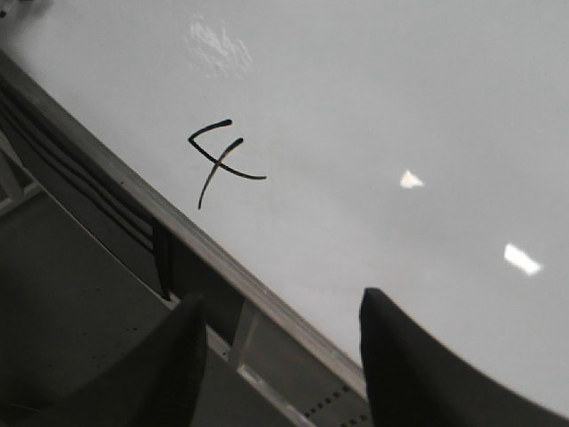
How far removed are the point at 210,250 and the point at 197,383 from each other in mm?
281

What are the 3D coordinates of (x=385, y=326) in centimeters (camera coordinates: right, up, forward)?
(2.1, -2.4, 9.3)

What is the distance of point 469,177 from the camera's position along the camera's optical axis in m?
0.29

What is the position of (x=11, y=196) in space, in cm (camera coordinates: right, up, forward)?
(-75.0, 4.8, 121.6)

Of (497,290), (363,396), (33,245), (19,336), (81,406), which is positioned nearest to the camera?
(81,406)

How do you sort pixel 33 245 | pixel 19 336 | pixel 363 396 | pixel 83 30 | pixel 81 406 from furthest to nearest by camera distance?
1. pixel 33 245
2. pixel 19 336
3. pixel 83 30
4. pixel 363 396
5. pixel 81 406

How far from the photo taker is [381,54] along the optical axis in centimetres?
30.0

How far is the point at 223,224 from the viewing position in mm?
375

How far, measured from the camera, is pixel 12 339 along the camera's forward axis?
110.7cm

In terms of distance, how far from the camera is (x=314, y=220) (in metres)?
0.34

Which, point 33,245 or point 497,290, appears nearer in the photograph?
point 497,290

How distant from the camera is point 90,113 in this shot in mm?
417

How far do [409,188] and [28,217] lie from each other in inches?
50.21

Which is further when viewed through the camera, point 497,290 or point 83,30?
point 83,30

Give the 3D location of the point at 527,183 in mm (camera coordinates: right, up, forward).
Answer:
(153, 19, 276)

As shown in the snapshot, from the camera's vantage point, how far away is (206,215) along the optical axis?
0.38 m

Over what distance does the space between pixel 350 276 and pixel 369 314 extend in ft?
0.76

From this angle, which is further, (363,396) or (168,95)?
(168,95)

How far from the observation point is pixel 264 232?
36.0 cm

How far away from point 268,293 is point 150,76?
0.22 meters

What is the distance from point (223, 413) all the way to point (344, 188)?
937mm

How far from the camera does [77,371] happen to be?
109.9cm

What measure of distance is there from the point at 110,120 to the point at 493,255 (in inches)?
13.48
